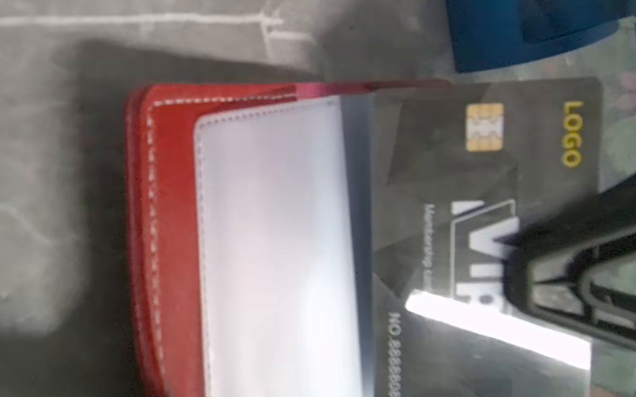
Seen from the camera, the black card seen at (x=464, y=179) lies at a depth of 14.6 centimetres.
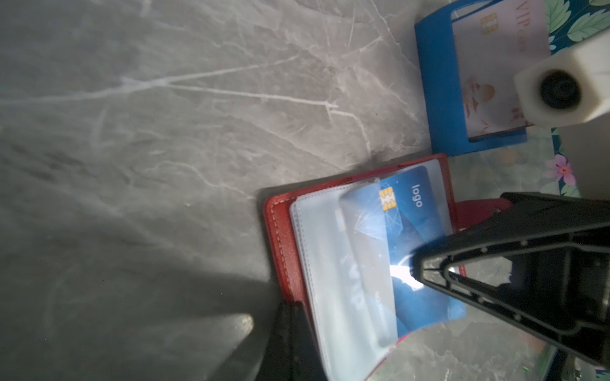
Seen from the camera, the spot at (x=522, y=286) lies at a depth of 11.8 centimetres.
